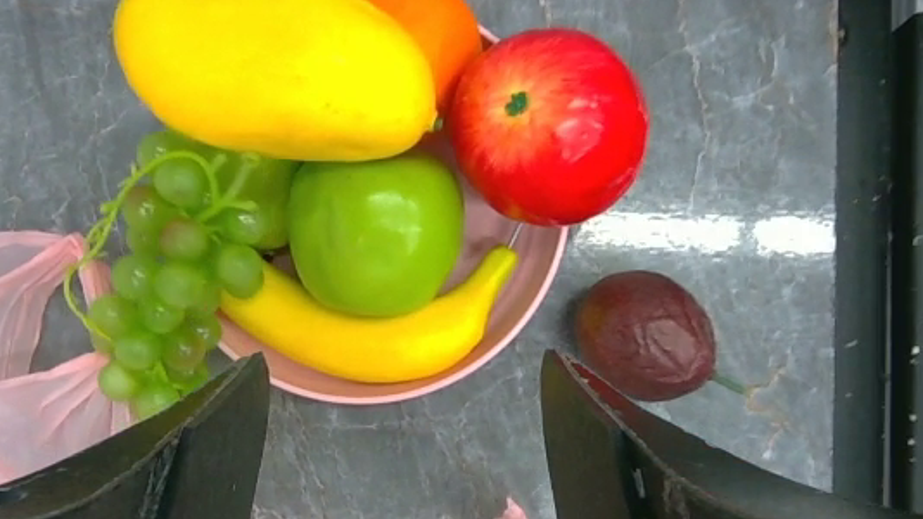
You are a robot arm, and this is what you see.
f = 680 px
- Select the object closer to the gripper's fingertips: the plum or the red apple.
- The red apple.
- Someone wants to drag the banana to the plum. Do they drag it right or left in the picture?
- Right.
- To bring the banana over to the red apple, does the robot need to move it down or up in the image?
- Up.
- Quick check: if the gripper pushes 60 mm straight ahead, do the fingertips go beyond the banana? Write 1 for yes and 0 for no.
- 0
